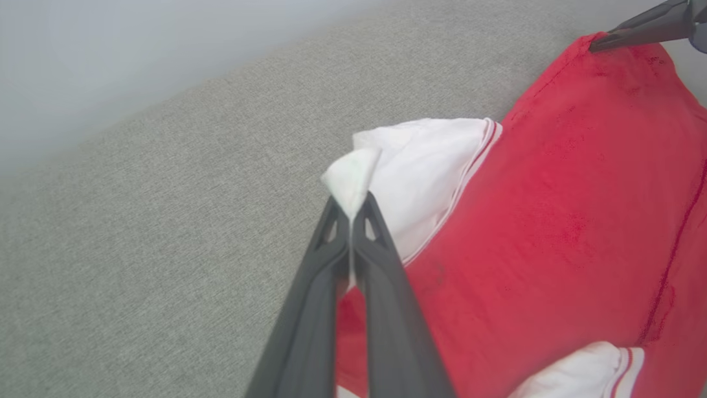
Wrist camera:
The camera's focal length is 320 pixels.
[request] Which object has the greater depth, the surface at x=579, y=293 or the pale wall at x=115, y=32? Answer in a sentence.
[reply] Of the pair the surface at x=579, y=293 and the pale wall at x=115, y=32, the one farther out is the pale wall at x=115, y=32.
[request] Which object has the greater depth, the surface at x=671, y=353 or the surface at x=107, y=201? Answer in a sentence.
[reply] Of the pair the surface at x=671, y=353 and the surface at x=107, y=201, the one farther out is the surface at x=107, y=201.
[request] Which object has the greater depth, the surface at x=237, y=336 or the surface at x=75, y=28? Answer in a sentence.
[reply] Of the pair the surface at x=237, y=336 and the surface at x=75, y=28, the one farther out is the surface at x=75, y=28.
